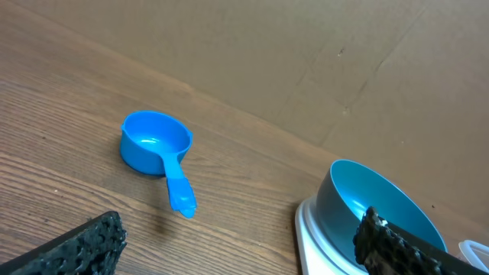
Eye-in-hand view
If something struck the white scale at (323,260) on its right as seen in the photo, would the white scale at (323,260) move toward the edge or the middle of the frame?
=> the middle
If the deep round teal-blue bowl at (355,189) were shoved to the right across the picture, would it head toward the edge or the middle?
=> the edge
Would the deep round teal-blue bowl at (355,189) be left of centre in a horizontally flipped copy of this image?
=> yes
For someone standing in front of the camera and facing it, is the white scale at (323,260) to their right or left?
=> left
